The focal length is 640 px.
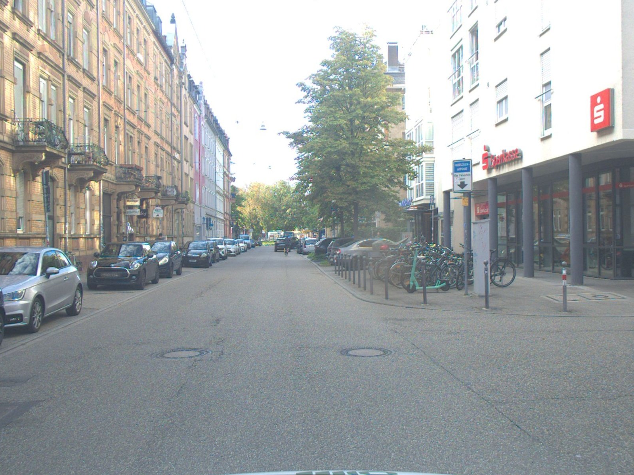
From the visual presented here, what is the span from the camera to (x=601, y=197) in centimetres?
1846

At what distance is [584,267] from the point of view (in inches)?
772

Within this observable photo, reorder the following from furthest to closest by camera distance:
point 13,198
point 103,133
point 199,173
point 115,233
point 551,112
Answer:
point 199,173 → point 115,233 → point 103,133 → point 13,198 → point 551,112

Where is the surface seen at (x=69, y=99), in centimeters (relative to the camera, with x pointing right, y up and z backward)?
(-1065, 564, -2741)

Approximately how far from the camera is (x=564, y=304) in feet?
43.1

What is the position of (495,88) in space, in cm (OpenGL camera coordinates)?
(611, 487, -2196)

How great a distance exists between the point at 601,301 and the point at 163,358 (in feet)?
31.7

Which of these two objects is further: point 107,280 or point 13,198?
point 13,198

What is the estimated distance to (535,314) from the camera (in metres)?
12.2

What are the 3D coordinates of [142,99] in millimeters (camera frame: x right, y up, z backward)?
(-11478, 8653, -42021)

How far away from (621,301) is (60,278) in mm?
11338

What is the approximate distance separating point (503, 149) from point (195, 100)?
50409 mm

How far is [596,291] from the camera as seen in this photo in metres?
14.8

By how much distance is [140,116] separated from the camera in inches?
1643

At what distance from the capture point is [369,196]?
1402 inches

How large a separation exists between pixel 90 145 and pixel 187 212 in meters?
30.4

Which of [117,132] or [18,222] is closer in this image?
[18,222]

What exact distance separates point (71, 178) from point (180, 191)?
3093 cm

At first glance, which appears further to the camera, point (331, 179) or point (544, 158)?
point (331, 179)

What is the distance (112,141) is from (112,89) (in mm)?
2653

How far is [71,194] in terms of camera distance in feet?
89.5

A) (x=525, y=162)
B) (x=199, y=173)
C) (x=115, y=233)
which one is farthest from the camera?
(x=199, y=173)

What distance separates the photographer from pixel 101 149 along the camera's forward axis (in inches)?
1112
